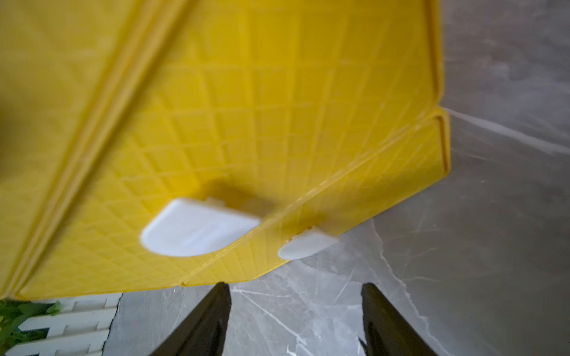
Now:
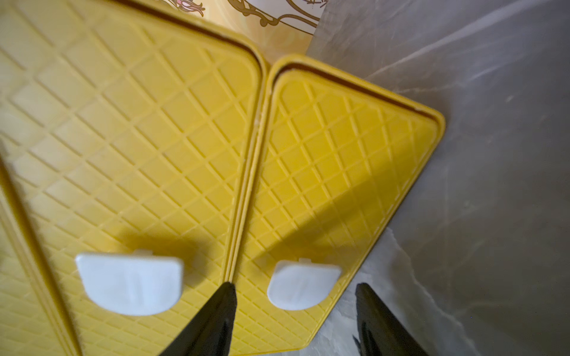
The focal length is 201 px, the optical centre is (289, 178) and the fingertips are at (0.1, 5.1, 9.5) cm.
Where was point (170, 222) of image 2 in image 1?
[264, 184]
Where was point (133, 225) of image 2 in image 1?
[231, 178]
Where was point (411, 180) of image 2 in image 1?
[405, 197]
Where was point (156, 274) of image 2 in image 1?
[232, 227]
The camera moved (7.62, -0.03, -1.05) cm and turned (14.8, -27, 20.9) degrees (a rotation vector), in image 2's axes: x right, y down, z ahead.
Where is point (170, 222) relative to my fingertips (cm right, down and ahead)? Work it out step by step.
Same point in image 1: (264, 184)
Lens distortion: small
Without the rotation = (264, 184) rotated by (-14.8, 27, -20.9) degrees = (376, 230)
Parallax in x = 376 - 170 = 206 px
Pixels from centre = 376 - 289 = 87 px
Depth = (focal length * move right - pixels from centre * move ahead) / parallax = (201 * 7.62 - 87 * (-1.05)) / 206 = (1531.62 - (-91.35)) / 206 = 1622.97 / 206 = 7.9 cm
Right of the camera = (x - centre x) * depth / focal length = (170 - 289) * 7.9 / 201 = -4.7 cm
Down from the camera = (y - centre y) * depth / focal length = (222 - 178) * 7.9 / 201 = 1.7 cm
Offset = (right, down, depth) - fingertips = (-4.7, 1.7, 7.9) - (0.1, 5.1, 9.5) = (-4.8, -3.4, -1.6) cm
Would closing now pinch that exact spot? no
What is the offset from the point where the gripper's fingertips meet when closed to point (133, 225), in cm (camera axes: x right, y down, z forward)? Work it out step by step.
Same point in image 1: (231, 178)
Lens distortion: small
Without the rotation = (231, 178) rotated by (-14.8, 27, -20.9) degrees = (340, 234)
Parallax in x = 340 - 133 = 207 px
Pixels from centre = 340 - 289 = 51 px
Depth = (focal length * move right - pixels from centre * move ahead) / parallax = (201 * 7.62 - 51 * (-1.05)) / 207 = (1531.62 - (-53.55)) / 207 = 1585.17 / 207 = 7.7 cm
Right of the camera = (x - centre x) * depth / focal length = (133 - 289) * 7.7 / 201 = -6.0 cm
Down from the camera = (y - centre y) * depth / focal length = (225 - 178) * 7.7 / 201 = 1.8 cm
Offset = (right, down, depth) - fingertips = (-6.0, 1.8, 7.7) - (0.1, 5.1, 9.5) = (-6.1, -3.3, -1.8) cm
Would closing now pinch that exact spot? no
